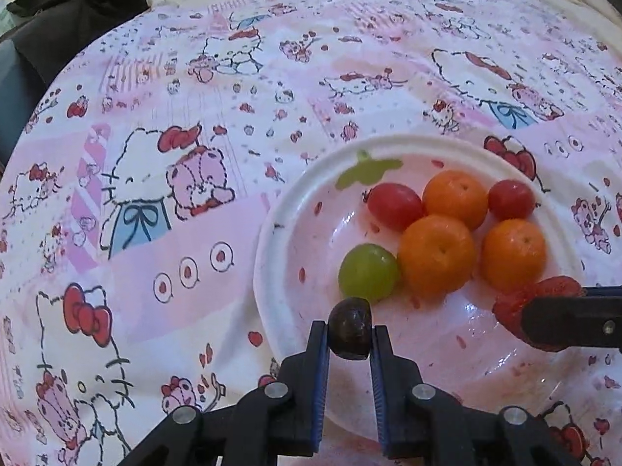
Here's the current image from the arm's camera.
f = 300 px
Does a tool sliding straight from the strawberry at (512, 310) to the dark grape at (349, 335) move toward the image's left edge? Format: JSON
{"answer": "yes"}
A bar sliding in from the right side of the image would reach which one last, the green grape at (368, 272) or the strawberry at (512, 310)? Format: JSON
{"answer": "the green grape"}
